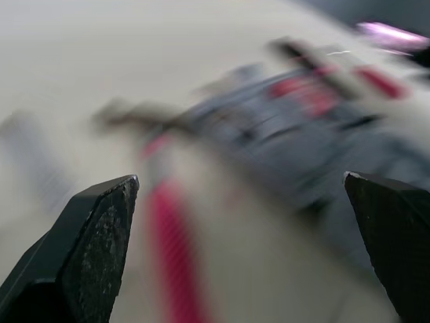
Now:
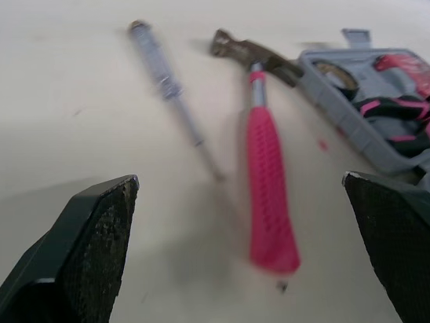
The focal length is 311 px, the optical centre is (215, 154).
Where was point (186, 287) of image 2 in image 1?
out of view
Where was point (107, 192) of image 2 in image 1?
on the gripper
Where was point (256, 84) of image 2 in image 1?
[151, 155]
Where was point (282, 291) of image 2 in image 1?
out of view
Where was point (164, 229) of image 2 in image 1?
out of view
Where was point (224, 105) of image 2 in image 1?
hidden
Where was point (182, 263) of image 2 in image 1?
out of view
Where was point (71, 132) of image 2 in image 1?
out of view
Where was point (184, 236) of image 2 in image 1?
out of view
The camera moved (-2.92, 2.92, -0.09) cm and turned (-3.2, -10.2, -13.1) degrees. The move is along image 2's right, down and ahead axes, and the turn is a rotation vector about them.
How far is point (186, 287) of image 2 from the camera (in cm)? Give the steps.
Match in image 1: out of view, so can't triangulate
Depth ≈ 11.1 cm
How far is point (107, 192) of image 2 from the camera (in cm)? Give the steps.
Match in image 1: it moves with the camera, so can't triangulate
Depth ≈ 7.8 cm
